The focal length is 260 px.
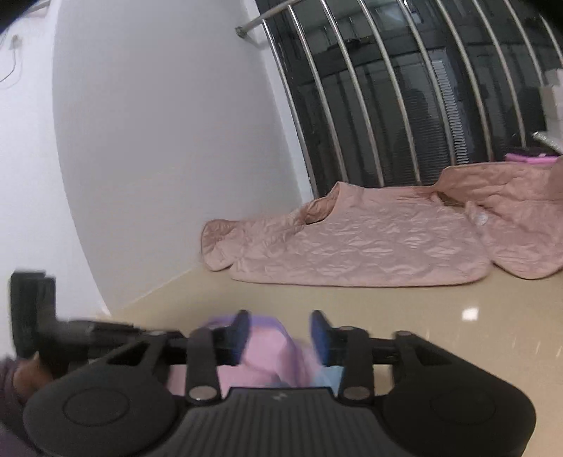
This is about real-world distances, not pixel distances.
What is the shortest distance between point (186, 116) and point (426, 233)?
2.365ft

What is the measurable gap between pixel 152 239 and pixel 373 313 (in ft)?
1.823

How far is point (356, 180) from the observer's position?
903 mm

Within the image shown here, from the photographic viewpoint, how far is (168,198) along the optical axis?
25.66 inches

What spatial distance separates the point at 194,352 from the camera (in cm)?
7.5

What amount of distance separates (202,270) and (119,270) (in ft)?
0.715

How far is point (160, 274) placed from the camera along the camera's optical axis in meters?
0.635

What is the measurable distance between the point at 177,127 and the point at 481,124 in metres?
0.921

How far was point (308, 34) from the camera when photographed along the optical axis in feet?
2.477

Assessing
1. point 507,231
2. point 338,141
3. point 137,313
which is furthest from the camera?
point 338,141

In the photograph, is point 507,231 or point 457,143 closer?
point 507,231

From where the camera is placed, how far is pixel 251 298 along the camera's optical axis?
437mm

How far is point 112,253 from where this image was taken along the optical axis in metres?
0.532

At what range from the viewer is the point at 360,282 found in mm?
374

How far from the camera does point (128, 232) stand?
564 millimetres

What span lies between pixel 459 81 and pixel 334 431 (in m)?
0.988

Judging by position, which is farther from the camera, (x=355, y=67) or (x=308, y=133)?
(x=308, y=133)

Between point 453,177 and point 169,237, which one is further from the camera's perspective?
point 169,237

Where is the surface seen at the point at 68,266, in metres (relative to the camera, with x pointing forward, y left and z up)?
(0.521, 0.564, -0.032)

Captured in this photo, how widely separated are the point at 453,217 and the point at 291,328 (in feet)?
1.490

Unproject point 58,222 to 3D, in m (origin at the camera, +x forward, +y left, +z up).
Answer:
(0.468, 0.548, 0.079)

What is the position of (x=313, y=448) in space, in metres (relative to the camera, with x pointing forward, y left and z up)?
(0.039, -0.006, -0.036)

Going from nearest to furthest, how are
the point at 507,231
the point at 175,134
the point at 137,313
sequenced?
the point at 507,231 < the point at 137,313 < the point at 175,134
